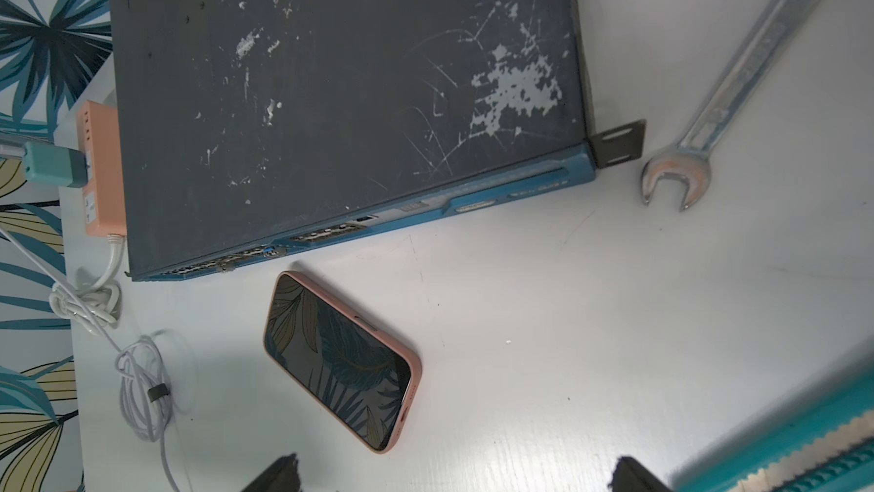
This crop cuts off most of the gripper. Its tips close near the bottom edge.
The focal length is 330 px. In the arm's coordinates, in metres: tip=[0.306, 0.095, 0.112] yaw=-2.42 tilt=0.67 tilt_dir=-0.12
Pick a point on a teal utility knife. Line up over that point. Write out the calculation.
Teal utility knife: pixel (782, 475)
Going straight down, the gripper lands at: (540, 386)
Error right in the image ≈ 0.101 m
Error up in the image ≈ -0.021 m
Image right, in the arm's axes = (cos(yaw), sin(yaw)) = (cos(-2.42), sin(-2.42)) = (-0.751, -0.661)
Image up, in the arm's axes = (-sin(yaw), cos(yaw)) = (0.661, -0.751)
Move = error right * image right + error up * image up = 0.101 * (-0.751, -0.661) + (-0.021) * (0.661, -0.751) = (-0.090, -0.051) m
New position = tip + move = (0.306, 0.095) + (-0.090, -0.051) = (0.216, 0.044) m
Distance to move = sqrt((-0.090)^2 + (-0.051)^2) = 0.103 m
Lined up before the move (within 0.02 m)? 0.103 >= 0.02, so no
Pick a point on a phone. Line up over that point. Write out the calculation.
Phone: pixel (358, 370)
Going straight down, the gripper lands at: (540, 386)
Error right in the image ≈ -0.127 m
Error up in the image ≈ -0.004 m
Image right, in the arm's axes = (cos(yaw), sin(yaw)) = (cos(-2.42), sin(-2.42)) = (-0.751, -0.661)
Image up, in the arm's axes = (-sin(yaw), cos(yaw)) = (0.661, -0.751)
Move = error right * image right + error up * image up = -0.127 * (-0.751, -0.661) + (-0.004) * (0.661, -0.751) = (0.093, 0.087) m
New position = tip + move = (0.306, 0.095) + (0.093, 0.087) = (0.399, 0.182) m
Distance to move = sqrt(0.093^2 + 0.087^2) = 0.127 m
Lined up before the move (within 0.02 m)? 0.127 >= 0.02, so no
